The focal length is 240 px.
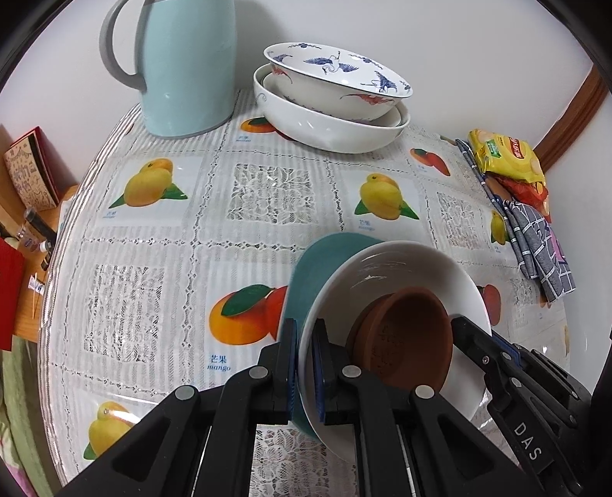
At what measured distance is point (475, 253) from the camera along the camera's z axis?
10.06 inches

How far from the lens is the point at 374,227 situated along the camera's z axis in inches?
8.80

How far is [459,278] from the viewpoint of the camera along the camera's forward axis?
123mm

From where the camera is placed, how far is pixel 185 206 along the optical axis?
7.61 inches

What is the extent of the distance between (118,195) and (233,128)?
0.16 metres

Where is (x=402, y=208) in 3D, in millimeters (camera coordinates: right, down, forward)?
(108, -46, 248)

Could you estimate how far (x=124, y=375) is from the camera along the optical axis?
0.387ft

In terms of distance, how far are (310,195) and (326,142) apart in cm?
6.0

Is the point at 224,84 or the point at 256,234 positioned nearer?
the point at 256,234

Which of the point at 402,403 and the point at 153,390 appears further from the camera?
the point at 153,390

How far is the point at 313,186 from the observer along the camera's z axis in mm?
234

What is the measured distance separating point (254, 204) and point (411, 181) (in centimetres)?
20.0

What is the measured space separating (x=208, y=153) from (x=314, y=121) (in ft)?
0.39

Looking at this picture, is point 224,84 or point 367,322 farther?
point 224,84

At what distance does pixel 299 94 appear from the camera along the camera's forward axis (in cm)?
20.7

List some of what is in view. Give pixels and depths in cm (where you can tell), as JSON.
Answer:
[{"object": "blue-crane bowl", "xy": [337, 82]}, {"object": "white plate", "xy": [407, 267], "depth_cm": 13.0}, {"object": "teal plate", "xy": [326, 263], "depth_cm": 15.1}, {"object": "tablecloth", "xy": [160, 275], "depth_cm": 16.0}, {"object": "larger white bowl", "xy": [329, 128], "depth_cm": 20.5}, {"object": "brown clay saucer", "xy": [407, 337], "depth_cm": 12.6}]

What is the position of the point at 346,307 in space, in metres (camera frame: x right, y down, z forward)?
(0.020, 0.029, 0.115)

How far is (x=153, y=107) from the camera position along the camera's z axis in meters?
0.20
